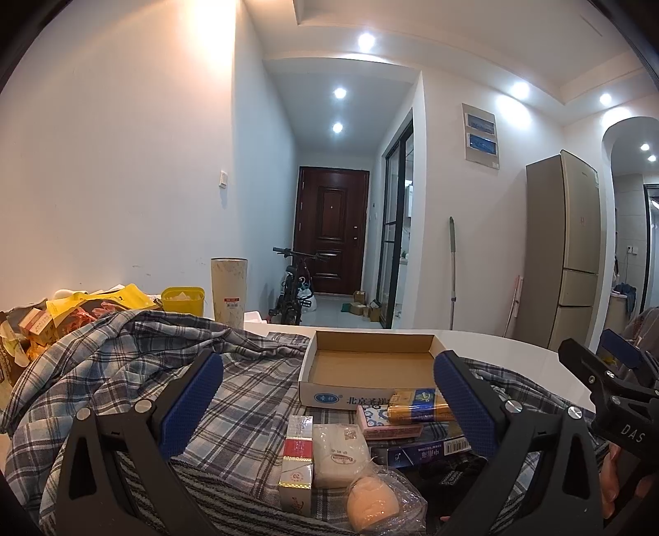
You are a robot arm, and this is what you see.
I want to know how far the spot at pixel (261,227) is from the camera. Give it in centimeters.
Along the camera's viewing axis, the spot at pixel (261,227) is 229.9 cm out.

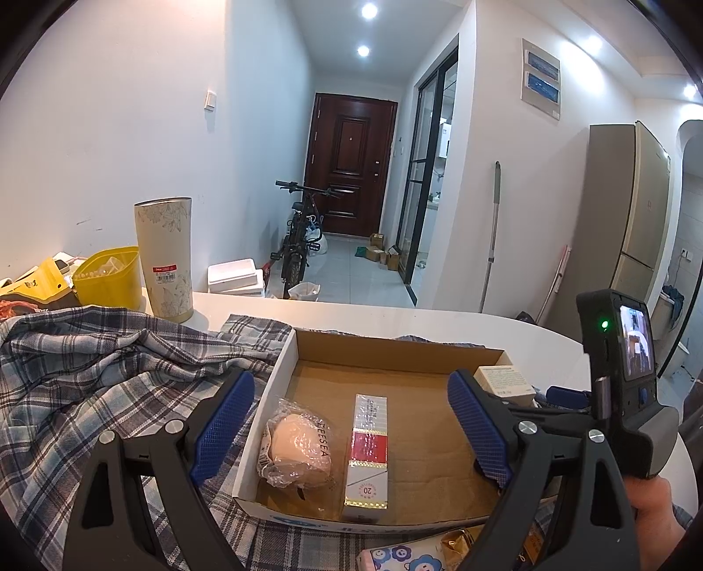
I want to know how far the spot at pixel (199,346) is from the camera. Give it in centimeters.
Along the camera's viewing axis, the spot at pixel (199,346) is 26.1 cm out.

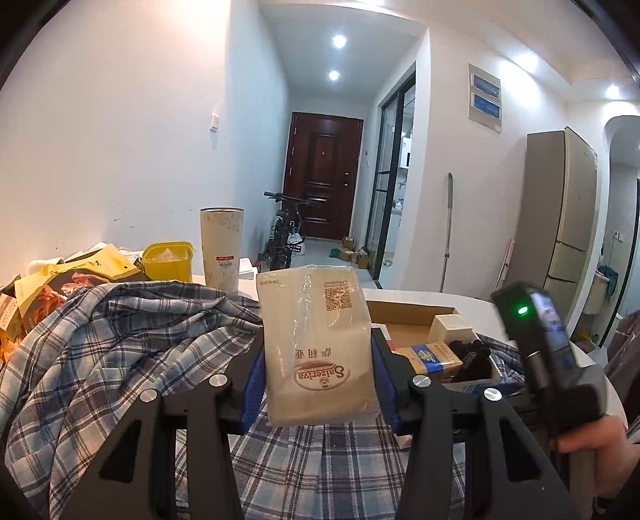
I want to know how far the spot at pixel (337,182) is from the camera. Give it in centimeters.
Along the camera's viewing axis, the spot at pixel (337,182) is 398.5 cm out.

